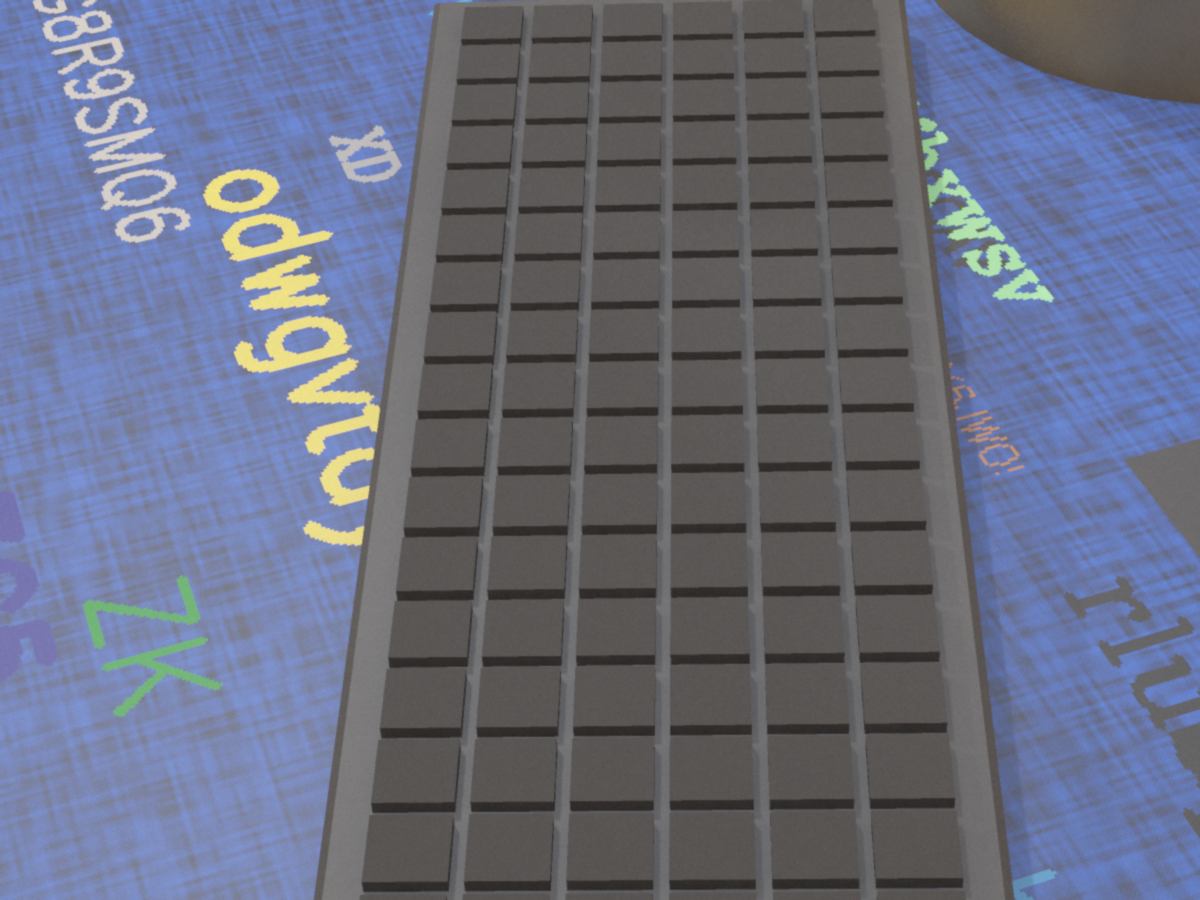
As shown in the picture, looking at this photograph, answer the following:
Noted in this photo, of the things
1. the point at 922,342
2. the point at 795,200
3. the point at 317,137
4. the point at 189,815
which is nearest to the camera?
the point at 189,815

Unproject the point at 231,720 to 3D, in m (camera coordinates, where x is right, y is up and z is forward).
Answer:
(-0.076, -0.056, 0.524)

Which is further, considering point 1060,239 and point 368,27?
point 368,27

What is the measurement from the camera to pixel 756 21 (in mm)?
682

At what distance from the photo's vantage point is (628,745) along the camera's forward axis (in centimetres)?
49.2

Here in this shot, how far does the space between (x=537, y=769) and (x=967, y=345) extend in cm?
17.5

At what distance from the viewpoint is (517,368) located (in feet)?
1.898

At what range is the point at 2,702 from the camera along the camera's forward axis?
0.531 meters

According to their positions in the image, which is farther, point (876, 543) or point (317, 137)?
point (317, 137)

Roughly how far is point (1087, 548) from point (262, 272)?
21.9cm

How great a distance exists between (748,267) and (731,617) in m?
0.120

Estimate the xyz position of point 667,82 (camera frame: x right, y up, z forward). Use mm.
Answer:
(18, 97, 668)

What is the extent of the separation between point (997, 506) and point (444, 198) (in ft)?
0.529

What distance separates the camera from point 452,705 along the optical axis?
502 millimetres

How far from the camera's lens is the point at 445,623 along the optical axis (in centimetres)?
51.9

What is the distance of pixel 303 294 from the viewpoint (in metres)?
0.630

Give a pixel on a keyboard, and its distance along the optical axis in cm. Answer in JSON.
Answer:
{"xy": [666, 479], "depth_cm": 55.3}

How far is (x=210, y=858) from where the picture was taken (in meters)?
0.497
